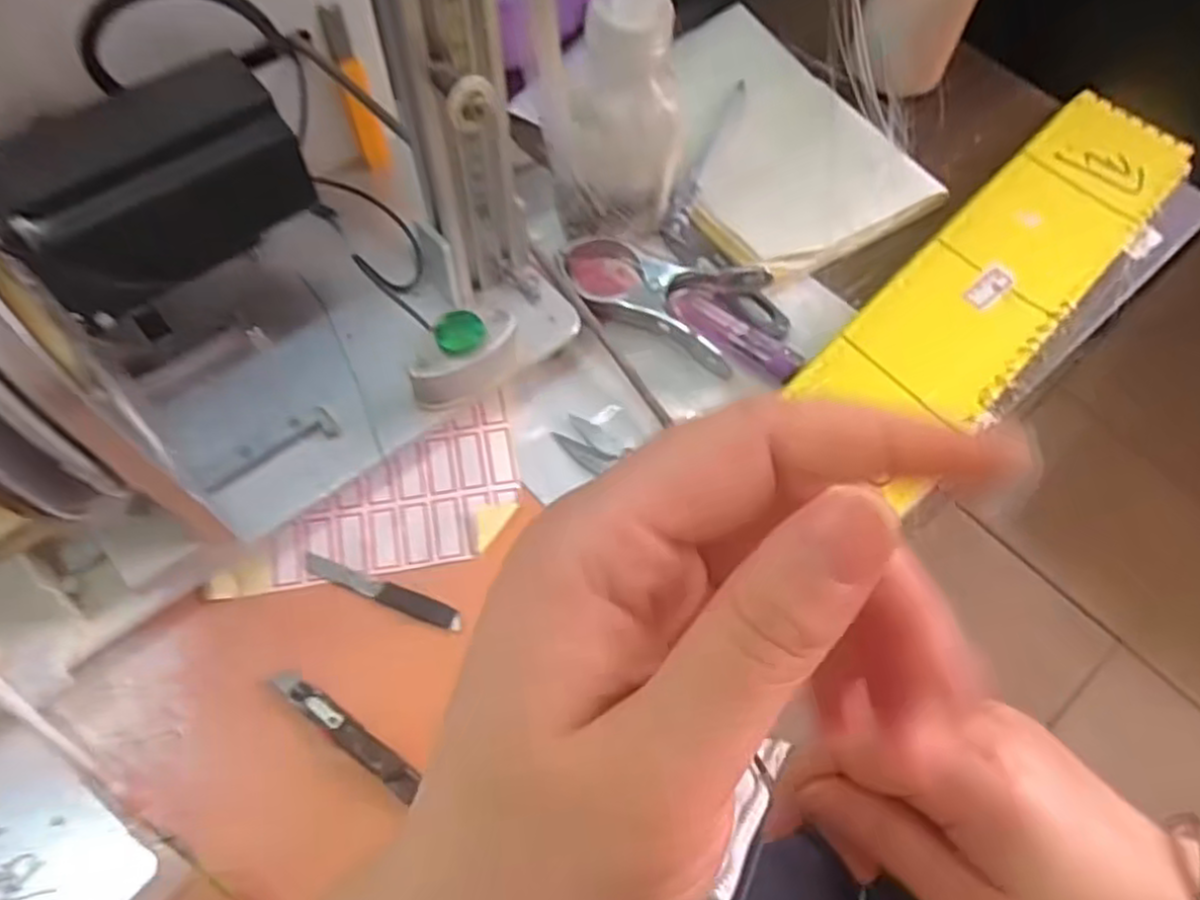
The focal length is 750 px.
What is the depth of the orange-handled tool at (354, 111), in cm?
39.2
